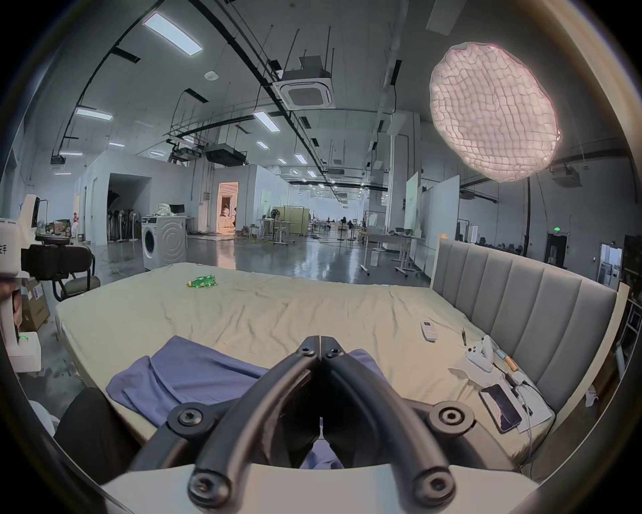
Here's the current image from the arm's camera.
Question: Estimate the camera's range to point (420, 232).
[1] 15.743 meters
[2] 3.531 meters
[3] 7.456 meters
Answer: [2]

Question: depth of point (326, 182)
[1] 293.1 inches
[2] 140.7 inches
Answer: [1]

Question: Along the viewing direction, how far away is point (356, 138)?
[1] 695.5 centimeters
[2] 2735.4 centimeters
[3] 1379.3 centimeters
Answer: [1]

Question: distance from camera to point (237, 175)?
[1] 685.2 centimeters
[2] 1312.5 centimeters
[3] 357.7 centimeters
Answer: [1]

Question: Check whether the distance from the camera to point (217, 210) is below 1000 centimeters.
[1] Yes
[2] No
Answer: [1]

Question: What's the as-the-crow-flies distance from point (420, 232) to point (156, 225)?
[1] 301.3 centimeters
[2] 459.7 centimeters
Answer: [2]

